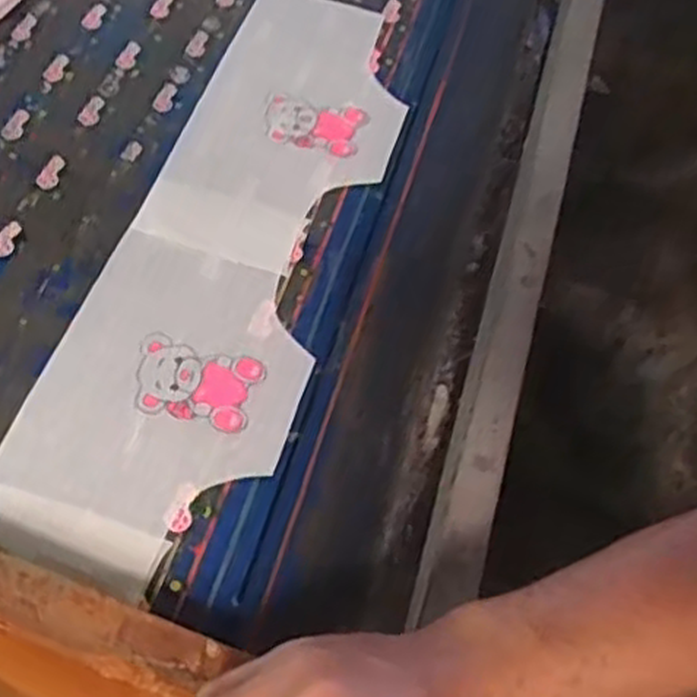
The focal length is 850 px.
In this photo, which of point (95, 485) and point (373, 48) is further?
point (373, 48)

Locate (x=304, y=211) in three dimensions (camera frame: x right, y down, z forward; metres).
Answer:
(-0.036, -0.108, 0.673)

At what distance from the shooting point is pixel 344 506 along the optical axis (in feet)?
1.83

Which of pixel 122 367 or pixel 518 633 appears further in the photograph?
pixel 122 367

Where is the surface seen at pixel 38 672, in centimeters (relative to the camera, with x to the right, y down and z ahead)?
(-17.3, 18.1, 45.4)

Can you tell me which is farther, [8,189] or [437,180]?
[437,180]

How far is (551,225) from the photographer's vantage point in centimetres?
72.1

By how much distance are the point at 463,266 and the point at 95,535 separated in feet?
1.32

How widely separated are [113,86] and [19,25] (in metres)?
0.12

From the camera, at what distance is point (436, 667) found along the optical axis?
37.1cm

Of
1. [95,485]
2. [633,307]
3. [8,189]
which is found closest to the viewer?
[95,485]

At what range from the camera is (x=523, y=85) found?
88.9 centimetres

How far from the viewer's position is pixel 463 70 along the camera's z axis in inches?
35.18

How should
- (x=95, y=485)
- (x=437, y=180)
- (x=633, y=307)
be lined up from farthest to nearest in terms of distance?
(x=633, y=307) > (x=437, y=180) > (x=95, y=485)

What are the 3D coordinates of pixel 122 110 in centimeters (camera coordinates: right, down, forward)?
(-19.4, -20.2, 71.3)

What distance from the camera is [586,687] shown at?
0.38 m

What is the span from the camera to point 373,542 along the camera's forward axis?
1.816ft

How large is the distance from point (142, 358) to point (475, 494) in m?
0.24

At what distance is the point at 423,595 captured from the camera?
1.662 ft

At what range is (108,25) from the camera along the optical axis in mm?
775

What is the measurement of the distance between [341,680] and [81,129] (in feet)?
1.72

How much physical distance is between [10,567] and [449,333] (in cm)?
39.4

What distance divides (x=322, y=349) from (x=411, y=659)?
271mm
